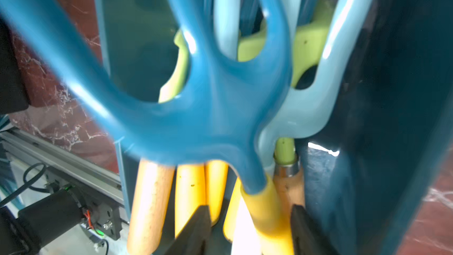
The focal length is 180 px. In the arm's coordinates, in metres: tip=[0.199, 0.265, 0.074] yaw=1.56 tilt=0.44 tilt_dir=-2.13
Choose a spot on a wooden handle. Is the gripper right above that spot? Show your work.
Wooden handle: pixel (155, 175)
Where the gripper would land: (250, 214)
Error right in the picture ≈ -0.068 m
Error up in the picture ≈ 0.005 m
Picture right, in the arm's axes = (cos(yaw), sin(yaw)) = (cos(1.56), sin(1.56)) = (0.011, 1.000)
Picture up, in the arm's axes = (-sin(yaw), cos(yaw)) = (-1.000, 0.011)
Move = error right · picture right + error up · picture up = -0.068 · (0.011, 1.000) + 0.005 · (-1.000, 0.011) = (-0.006, -0.068) m
Target = tip + move = (0.199, 0.265) + (-0.006, -0.068) = (0.193, 0.197) m
Distance to move = √((-0.006)² + (-0.068)²) = 0.068 m
Lined up (within 0.02 m)? 0.068 ≥ 0.02, so no
